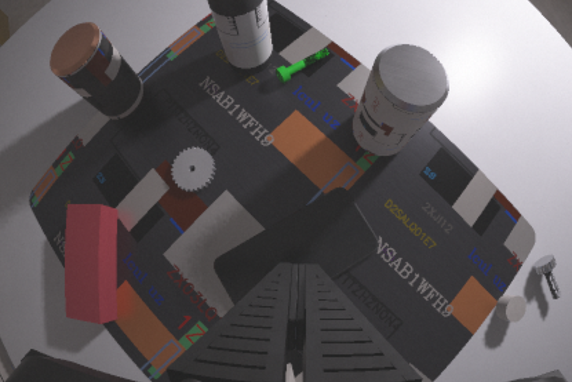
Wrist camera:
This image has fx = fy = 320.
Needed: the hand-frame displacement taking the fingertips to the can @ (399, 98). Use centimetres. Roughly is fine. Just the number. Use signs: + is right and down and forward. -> 7, -6, 15
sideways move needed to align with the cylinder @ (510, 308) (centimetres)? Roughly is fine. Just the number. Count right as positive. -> 23
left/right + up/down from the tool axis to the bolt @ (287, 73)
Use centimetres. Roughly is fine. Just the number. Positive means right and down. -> -2, -8
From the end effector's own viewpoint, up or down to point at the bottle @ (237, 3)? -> up
